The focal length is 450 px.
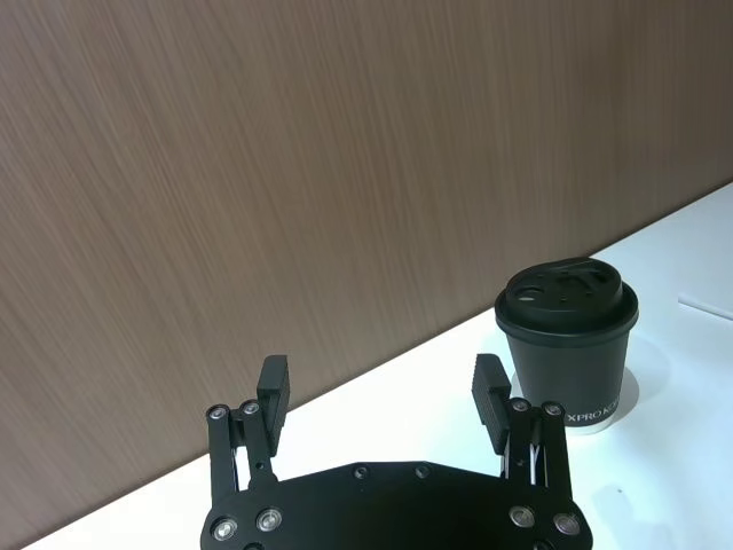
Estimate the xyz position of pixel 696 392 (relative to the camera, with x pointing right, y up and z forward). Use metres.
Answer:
(0.241, -0.083, 0.323)

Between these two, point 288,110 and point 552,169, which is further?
point 552,169

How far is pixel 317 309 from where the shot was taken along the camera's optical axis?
41.2 centimetres

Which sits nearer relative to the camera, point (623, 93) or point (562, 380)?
point (562, 380)

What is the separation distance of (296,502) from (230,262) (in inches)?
10.82

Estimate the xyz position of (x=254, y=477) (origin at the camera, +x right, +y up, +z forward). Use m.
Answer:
(-0.035, -0.062, 0.140)

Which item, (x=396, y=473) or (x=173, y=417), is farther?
(x=173, y=417)

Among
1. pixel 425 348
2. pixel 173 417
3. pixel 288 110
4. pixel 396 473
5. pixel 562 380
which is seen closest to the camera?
pixel 396 473

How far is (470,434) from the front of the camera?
0.345m

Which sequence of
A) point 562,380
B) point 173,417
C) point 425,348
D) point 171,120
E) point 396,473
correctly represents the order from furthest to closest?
point 425,348
point 173,417
point 171,120
point 562,380
point 396,473

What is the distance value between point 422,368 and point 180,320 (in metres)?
0.222

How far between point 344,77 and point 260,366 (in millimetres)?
255

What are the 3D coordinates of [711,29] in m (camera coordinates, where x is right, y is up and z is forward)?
(0.402, 0.288, 0.519)

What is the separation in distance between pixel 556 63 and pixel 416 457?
1.292ft

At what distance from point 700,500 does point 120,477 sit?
0.421 meters

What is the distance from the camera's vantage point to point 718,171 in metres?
0.603

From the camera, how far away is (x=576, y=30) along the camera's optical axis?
17.40 inches

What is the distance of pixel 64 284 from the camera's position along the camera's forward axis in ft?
1.051

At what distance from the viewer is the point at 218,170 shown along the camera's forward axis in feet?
1.120

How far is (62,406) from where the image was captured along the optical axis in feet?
1.127

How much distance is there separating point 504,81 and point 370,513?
41.7 centimetres

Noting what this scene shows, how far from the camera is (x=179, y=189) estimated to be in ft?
1.095

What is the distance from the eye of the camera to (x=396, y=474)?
0.123 meters
